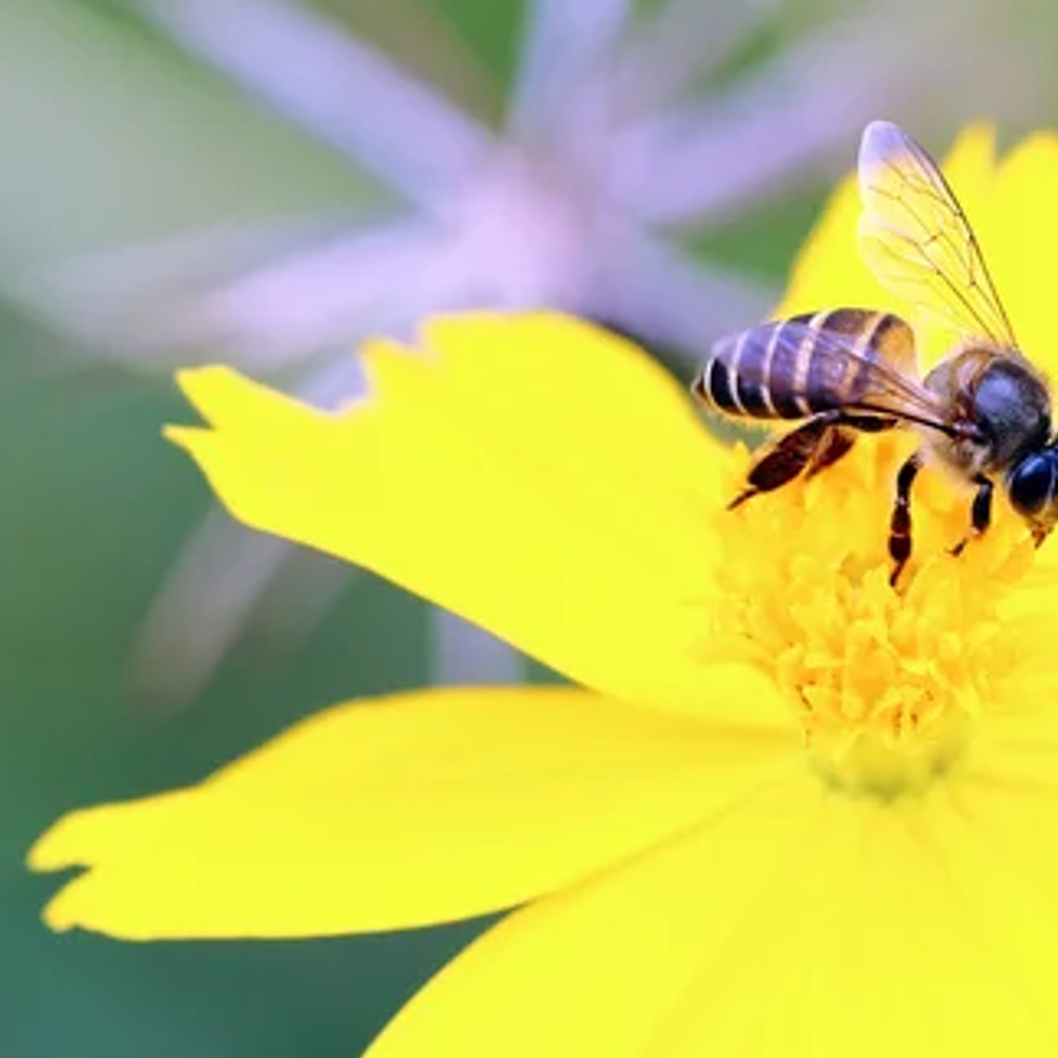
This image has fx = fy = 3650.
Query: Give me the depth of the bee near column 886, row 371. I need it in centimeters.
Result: Approx. 8.7 centimeters.
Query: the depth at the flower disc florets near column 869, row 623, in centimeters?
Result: Approx. 8.5 centimeters.
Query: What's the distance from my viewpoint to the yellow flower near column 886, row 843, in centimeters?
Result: Approx. 8.6 centimeters.
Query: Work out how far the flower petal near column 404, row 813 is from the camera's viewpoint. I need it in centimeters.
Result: Approx. 8.2 centimeters.
